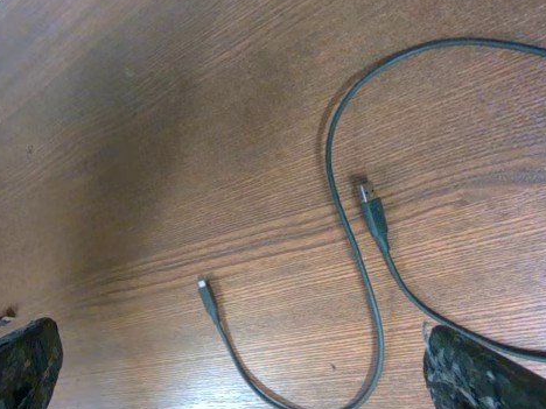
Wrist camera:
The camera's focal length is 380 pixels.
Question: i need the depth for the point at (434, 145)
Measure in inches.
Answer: The camera is 10.3 in from the point at (434, 145).

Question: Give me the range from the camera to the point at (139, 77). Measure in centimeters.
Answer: 37.0 cm, roughly.

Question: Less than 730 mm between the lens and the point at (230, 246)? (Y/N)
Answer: Y

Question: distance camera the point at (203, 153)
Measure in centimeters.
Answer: 34.0 cm, roughly.

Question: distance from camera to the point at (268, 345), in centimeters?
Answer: About 31.8 cm from the camera.

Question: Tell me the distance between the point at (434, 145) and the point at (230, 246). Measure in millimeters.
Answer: Around 178 mm.

